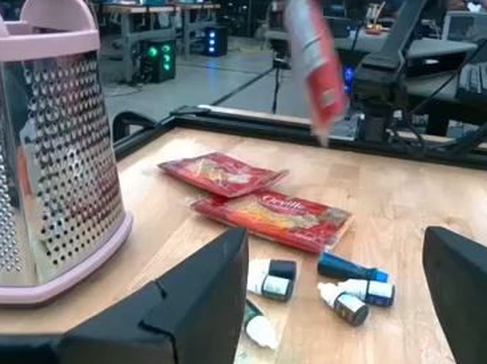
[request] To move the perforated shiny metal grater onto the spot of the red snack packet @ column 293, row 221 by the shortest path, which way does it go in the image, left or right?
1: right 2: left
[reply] 1
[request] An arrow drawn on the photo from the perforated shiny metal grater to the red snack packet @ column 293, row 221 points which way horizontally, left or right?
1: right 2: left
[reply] 1
